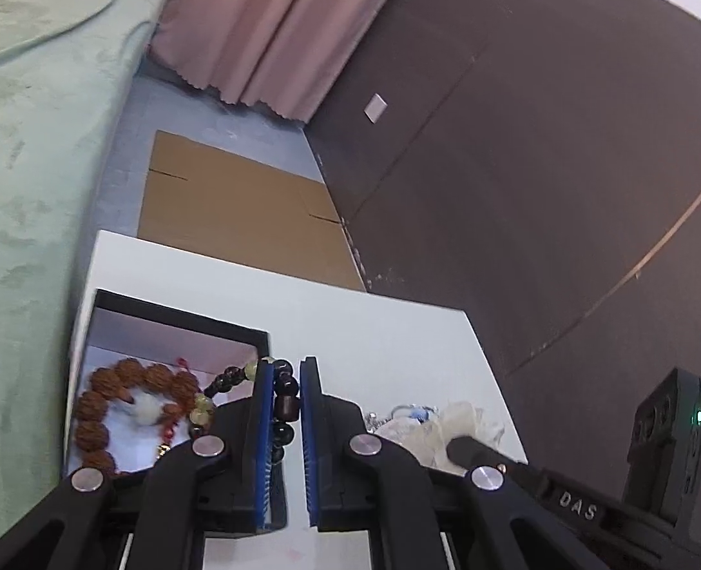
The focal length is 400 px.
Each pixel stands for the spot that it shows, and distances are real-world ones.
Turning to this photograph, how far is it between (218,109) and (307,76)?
1.290 feet

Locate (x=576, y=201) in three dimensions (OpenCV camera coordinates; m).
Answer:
(0.484, -0.166, 0.729)

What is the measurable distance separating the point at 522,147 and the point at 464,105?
0.256 m

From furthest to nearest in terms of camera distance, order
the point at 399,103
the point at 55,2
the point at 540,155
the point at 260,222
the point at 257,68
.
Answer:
the point at 257,68 → the point at 399,103 → the point at 260,222 → the point at 540,155 → the point at 55,2

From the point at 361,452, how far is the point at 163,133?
1352 mm

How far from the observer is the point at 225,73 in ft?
4.492

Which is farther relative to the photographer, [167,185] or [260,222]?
[260,222]

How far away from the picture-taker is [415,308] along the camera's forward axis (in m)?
0.460

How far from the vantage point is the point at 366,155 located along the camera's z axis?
1339 mm

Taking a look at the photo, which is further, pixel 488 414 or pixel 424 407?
pixel 488 414

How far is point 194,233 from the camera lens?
3.150 ft

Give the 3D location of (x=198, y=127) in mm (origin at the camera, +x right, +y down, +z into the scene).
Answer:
(-544, -581, 1297)

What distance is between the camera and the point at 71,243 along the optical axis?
0.250 metres

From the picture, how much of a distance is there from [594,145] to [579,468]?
0.645m

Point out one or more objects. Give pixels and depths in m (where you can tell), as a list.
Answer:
- black box [184, 325]: 0.207 m
- dark bead bracelet [284, 403]

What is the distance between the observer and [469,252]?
0.947m

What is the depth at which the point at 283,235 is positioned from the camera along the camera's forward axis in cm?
117.1

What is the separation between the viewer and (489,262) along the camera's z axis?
0.897m
